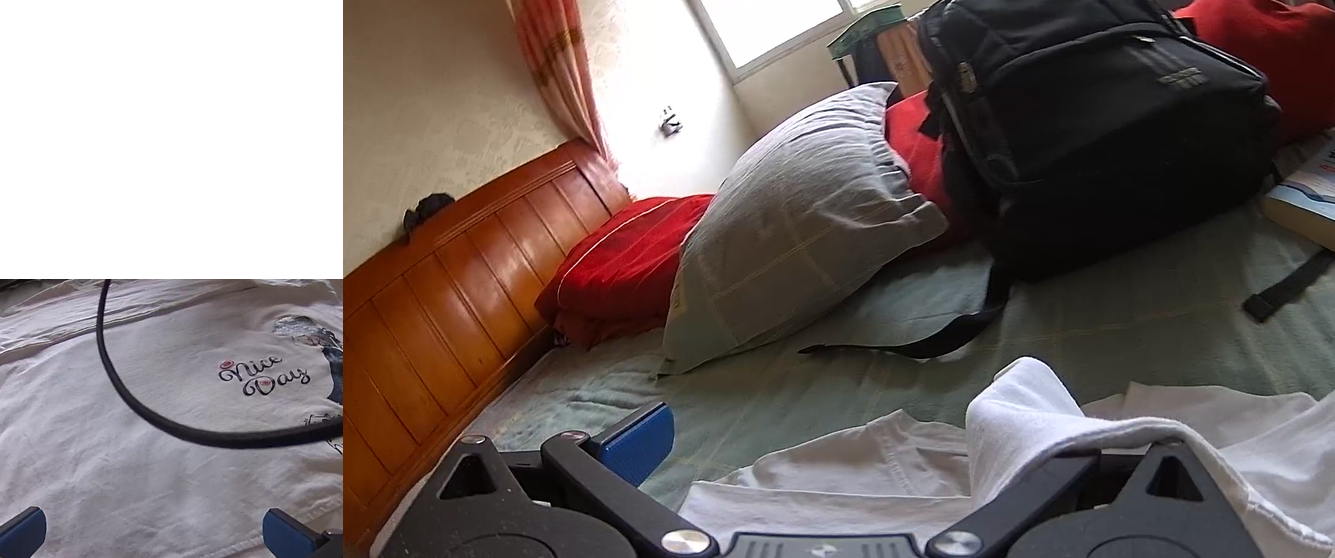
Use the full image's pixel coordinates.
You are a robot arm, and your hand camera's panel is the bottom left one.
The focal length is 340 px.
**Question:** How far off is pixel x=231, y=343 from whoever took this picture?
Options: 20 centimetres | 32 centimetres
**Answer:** 32 centimetres

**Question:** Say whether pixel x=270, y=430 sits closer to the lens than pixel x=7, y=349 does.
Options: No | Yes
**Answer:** Yes

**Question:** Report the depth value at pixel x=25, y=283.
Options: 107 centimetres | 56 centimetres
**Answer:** 56 centimetres

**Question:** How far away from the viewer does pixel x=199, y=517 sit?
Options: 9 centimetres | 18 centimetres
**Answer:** 18 centimetres

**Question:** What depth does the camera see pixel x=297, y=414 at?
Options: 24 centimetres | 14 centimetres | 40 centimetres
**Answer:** 24 centimetres

